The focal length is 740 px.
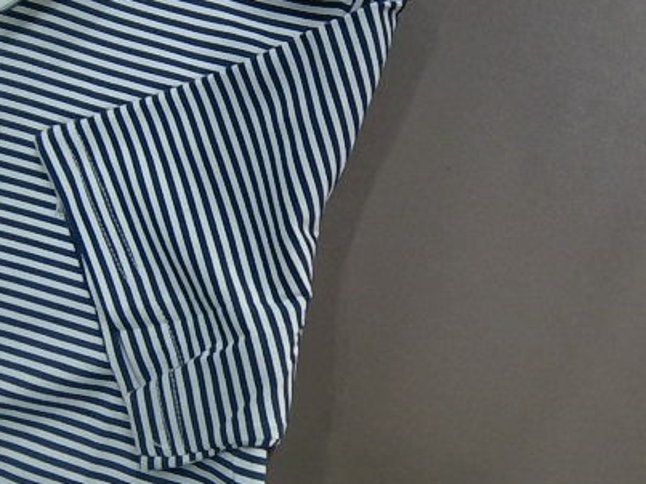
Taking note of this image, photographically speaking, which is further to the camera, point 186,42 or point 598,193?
point 186,42

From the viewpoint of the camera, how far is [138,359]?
0.330m

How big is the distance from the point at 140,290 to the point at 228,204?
0.054 meters

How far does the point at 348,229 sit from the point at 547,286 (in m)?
0.093

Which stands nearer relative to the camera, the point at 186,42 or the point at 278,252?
the point at 278,252

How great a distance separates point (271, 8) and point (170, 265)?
127mm

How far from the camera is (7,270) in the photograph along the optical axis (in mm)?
348

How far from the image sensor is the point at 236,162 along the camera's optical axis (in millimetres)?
339

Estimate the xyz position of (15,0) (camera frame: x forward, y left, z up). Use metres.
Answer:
(0.358, 0.139, 0.109)

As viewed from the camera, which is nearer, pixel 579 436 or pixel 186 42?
pixel 579 436

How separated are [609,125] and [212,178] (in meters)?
0.180

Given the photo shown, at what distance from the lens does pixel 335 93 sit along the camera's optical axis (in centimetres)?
33.0

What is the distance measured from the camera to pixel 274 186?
0.330 metres

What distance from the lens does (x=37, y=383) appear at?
1.102 feet

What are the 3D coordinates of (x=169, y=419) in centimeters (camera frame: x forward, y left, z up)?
(31.7, 6.5, -7.5)

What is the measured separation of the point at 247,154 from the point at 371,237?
0.218 ft

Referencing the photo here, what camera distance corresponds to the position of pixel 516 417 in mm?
316

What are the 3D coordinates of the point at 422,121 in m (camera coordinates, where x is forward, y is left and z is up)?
(0.340, -0.045, 0.055)

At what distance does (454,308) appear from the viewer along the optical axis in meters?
0.326

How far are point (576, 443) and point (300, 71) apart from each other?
0.205 meters

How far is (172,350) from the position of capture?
0.327m
